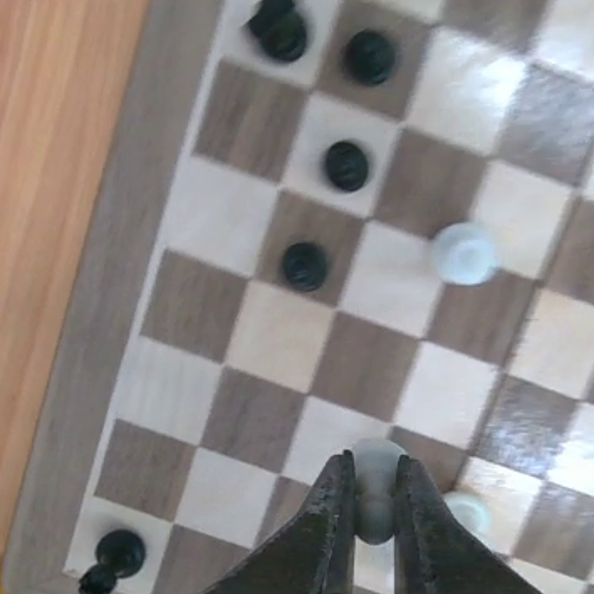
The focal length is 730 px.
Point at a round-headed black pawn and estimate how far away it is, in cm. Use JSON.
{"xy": [368, 59], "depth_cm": 21.5}
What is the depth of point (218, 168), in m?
0.229
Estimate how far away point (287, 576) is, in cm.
8.6
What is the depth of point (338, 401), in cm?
24.6
